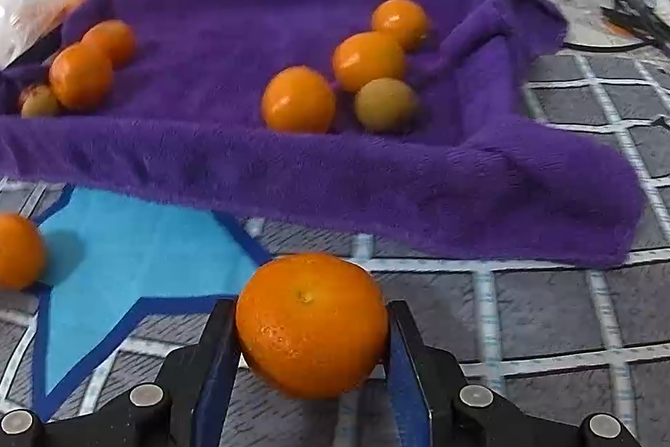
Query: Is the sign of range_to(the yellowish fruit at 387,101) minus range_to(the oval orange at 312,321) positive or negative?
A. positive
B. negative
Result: A. positive
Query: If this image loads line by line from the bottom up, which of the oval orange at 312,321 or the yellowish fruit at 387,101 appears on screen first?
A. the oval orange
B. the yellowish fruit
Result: A. the oval orange
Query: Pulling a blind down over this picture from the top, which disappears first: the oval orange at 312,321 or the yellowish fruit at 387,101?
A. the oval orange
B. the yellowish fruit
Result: B. the yellowish fruit
